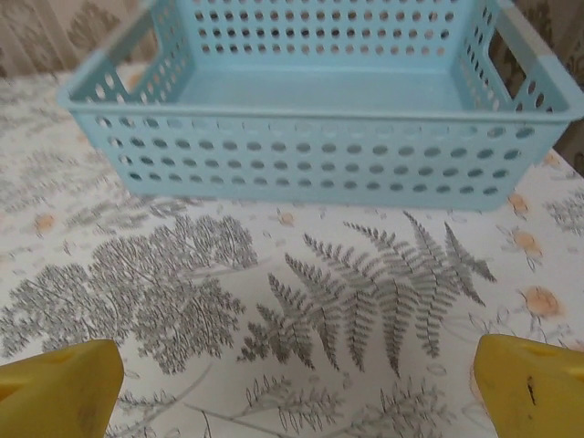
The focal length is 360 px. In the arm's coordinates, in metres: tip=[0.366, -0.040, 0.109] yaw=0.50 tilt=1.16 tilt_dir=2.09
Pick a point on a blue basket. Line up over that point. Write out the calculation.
Blue basket: at (319, 155)
Spot straight below the gripper: (306, 431)
Gap right in the picture ≈ 0.014 m
Gap up in the picture ≈ 0.136 m
Picture right, in the arm's axes = (cos(yaw), sin(yaw)) = (cos(0.50), sin(0.50)) = (0.878, 0.479)
Picture up, in the arm's axes = (-sin(yaw), cos(yaw)) = (-0.479, 0.878)
Move = gap right × picture right + gap up × picture up = 0.014 × (0.878, 0.479) + 0.136 × (-0.479, 0.878) = (-0.053, 0.126) m
Goal = tip + move = (0.366, -0.040) + (-0.053, 0.126) = (0.313, 0.086) m
Length of the move = √((-0.053)² + 0.126²) = 0.137 m
Lined up to begin with (within 0.02 m)? 0.137 ≥ 0.02, so no
